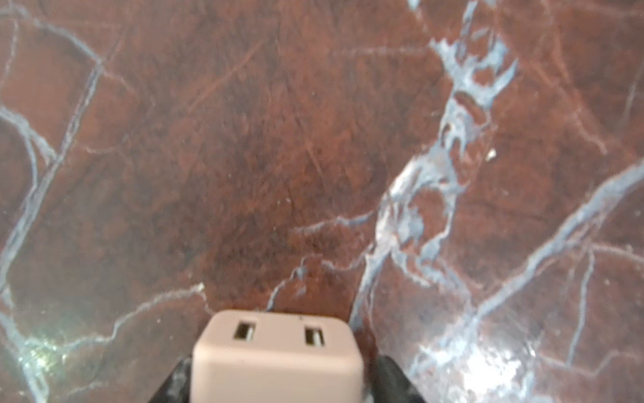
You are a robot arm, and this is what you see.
1. Which is at a greater distance from the camera, the surface at (x=590, y=300) or the surface at (x=289, y=356)?
(A) the surface at (x=590, y=300)
(B) the surface at (x=289, y=356)
A
2. depth of the surface at (x=275, y=182)
(A) 9.6 cm
(B) 5.6 cm
A
3. depth of the surface at (x=582, y=350)
(A) 21.0 cm
(B) 10.7 cm
B
4. Please compute the straight-line distance between the surface at (x=582, y=350) and the surface at (x=152, y=228).
(A) 7.1 cm
(B) 13.2 cm
(C) 45.5 cm
(D) 24.5 cm
B
5. Find the distance between the surface at (x=16, y=188) and the camera.
(A) 9.0 cm
(B) 3.6 cm
(C) 5.7 cm
A
6. Based on this photo, what's the distance between the surface at (x=289, y=356) and the surface at (x=373, y=285)?
(A) 1.6 cm
(B) 3.4 cm
(C) 0.7 cm
(D) 7.5 cm
B
7. Camera distance of the surface at (x=373, y=285)?
(A) 36.2 cm
(B) 5.3 cm
(C) 19.1 cm
(D) 10.1 cm
D
